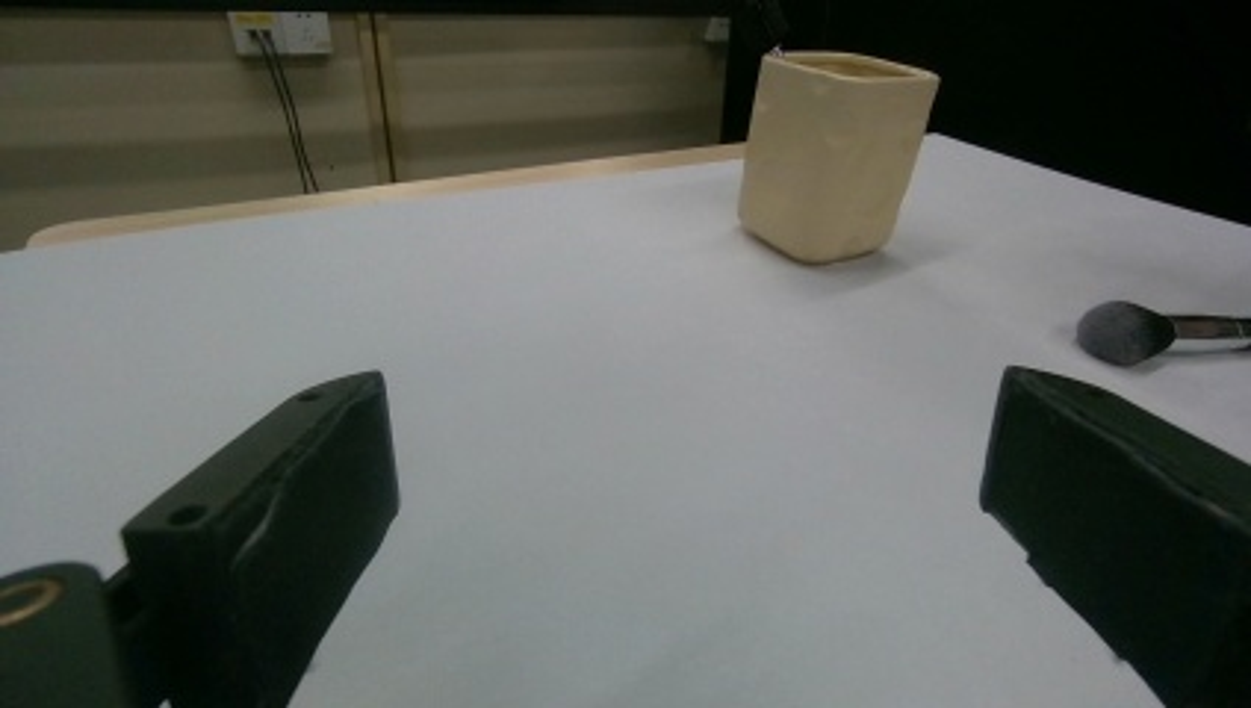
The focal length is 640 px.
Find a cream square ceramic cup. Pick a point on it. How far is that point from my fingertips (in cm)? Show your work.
Where the fingertips would meet: at (680, 397), depth ~ 11.4 cm
Cream square ceramic cup: at (839, 110), depth ~ 33.7 cm
Ahead = object depth - fingertip depth = 33.7 - 11.4 = 22.3 cm
Right of the fingertips ~ 10.3 cm
Down from the fingertips ~ -13.6 cm
Straight-line distance = sqrt(ahead**2 + right**2 + down**2) = sqrt(22.3**2 + 10.3**2 + (-13.6)**2) = 28.1 cm
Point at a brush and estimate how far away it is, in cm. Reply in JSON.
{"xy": [1128, 331], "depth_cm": 31.2}
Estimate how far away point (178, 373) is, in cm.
26.3
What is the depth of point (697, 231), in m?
0.423
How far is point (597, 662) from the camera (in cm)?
17.2
